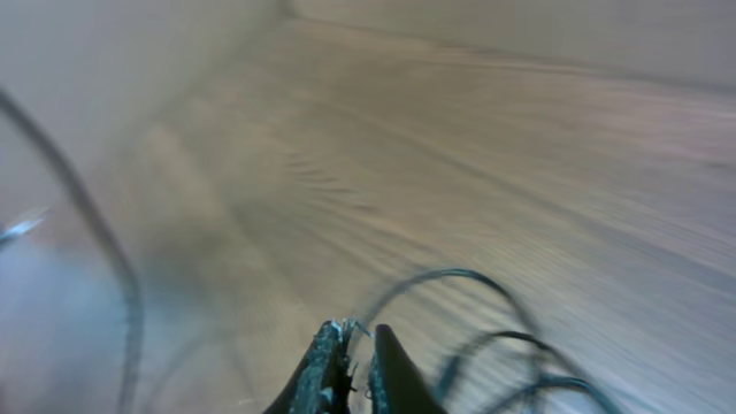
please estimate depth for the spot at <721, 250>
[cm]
23.7 cm
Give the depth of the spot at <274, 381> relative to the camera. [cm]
31.4 cm
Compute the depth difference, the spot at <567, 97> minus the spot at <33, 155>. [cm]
-35.7 cm
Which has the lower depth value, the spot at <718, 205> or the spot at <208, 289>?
the spot at <718, 205>
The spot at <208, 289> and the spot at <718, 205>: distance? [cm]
45.9 cm
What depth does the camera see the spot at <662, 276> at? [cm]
24.2 cm
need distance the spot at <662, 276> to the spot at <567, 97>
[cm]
20.0 cm
